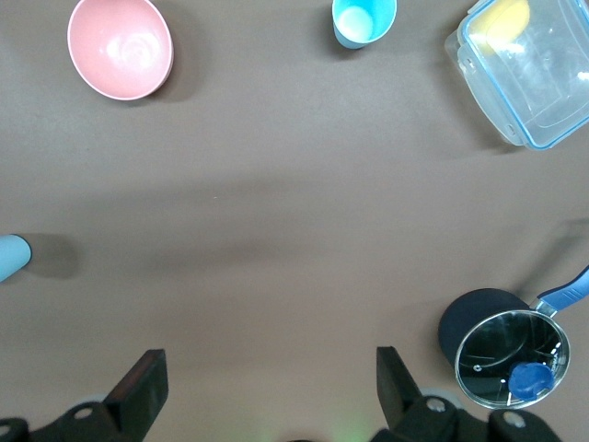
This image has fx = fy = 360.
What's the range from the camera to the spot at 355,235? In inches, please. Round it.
23

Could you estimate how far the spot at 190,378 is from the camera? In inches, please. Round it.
26

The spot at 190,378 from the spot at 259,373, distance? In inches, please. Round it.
5

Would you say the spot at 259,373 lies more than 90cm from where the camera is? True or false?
False.

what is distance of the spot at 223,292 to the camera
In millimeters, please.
602

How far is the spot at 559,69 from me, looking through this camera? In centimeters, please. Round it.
45

